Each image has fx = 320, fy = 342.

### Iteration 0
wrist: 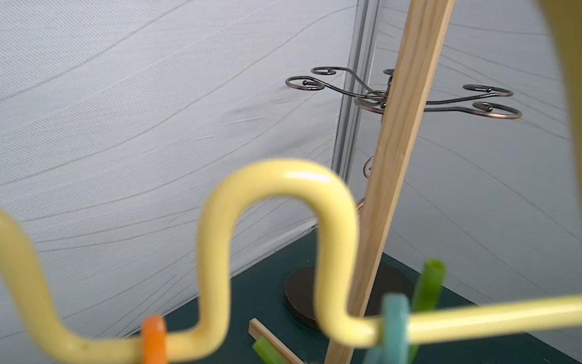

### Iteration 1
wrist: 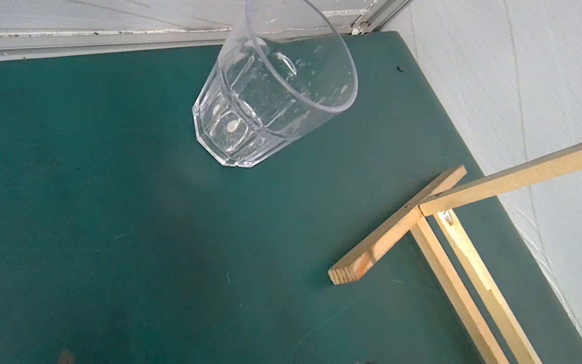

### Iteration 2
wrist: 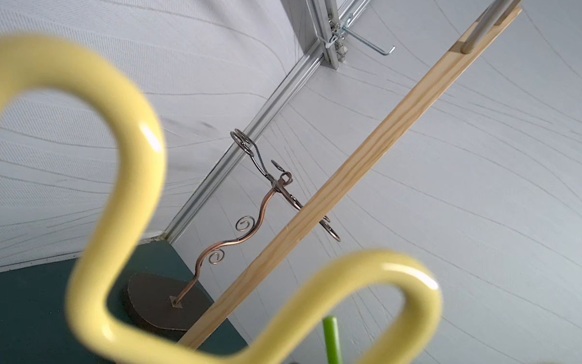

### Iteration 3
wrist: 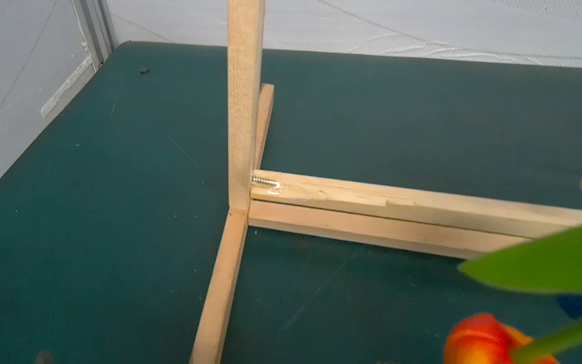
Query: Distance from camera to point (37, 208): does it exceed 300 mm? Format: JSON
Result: {"result": false}
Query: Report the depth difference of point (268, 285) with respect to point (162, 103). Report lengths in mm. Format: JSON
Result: {"result_mm": -119}
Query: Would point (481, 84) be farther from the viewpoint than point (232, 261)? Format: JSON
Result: {"result": true}
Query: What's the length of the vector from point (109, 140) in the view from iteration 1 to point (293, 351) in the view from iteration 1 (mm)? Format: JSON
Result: {"result_mm": 175}
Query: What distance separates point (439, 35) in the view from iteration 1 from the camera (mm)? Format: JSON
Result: {"result_mm": 560}
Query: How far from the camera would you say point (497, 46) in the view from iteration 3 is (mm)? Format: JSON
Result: {"result_mm": 418}
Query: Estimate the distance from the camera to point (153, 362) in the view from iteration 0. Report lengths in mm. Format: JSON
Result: {"result_mm": 73}
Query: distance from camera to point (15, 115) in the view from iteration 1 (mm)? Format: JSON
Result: {"result_mm": 154}
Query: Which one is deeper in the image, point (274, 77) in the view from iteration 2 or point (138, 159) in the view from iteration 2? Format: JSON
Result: {"result": "point (274, 77) in the view from iteration 2"}
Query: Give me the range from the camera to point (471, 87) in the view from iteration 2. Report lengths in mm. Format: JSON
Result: {"result_mm": 703}
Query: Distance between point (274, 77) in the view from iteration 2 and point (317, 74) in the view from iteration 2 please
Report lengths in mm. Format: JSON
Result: {"result_mm": 116}
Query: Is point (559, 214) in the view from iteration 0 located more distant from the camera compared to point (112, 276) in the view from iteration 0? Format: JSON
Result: {"result": true}
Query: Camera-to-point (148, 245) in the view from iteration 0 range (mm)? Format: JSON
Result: {"result_mm": 448}
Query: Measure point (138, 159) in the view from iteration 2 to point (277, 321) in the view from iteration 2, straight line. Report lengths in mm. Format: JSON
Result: {"result_mm": 46}
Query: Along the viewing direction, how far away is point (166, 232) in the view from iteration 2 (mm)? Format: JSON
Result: {"result_mm": 789}
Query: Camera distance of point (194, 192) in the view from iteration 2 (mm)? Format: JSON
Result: {"result_mm": 779}
